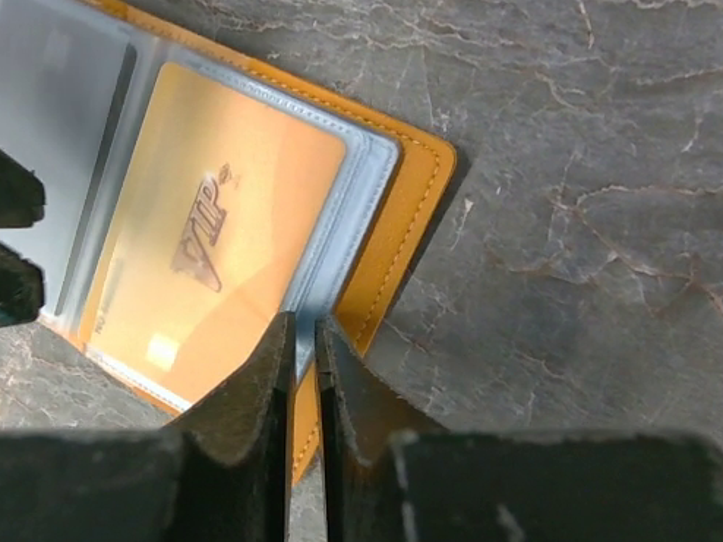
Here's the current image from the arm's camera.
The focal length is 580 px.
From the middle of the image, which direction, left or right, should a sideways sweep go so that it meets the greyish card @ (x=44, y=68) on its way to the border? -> left
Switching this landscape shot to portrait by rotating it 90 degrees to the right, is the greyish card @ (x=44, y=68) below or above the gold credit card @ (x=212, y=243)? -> above
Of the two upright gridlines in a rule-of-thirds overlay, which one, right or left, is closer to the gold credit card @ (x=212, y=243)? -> left
